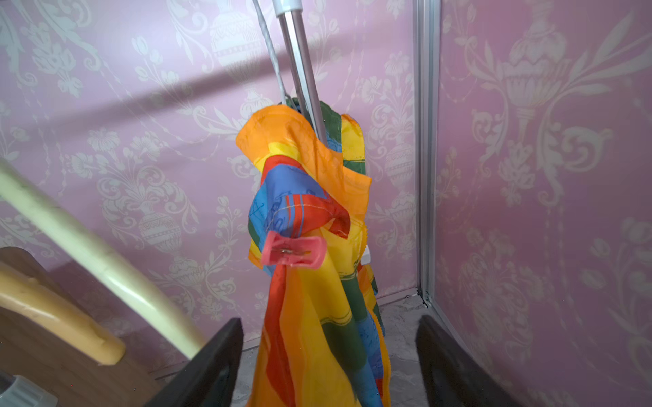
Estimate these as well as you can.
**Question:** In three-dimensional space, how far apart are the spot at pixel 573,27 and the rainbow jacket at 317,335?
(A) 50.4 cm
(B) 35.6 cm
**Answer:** B

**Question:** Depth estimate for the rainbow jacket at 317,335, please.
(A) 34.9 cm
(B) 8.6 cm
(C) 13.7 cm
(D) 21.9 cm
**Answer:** C

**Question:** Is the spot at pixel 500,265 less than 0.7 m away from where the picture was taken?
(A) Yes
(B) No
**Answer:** A

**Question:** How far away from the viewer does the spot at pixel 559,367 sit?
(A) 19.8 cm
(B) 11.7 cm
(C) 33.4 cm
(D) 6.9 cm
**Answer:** C

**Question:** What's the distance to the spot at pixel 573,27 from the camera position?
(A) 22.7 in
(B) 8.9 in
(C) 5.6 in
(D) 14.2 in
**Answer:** B

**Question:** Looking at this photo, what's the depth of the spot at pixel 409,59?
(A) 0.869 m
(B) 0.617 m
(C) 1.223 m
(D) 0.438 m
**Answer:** D

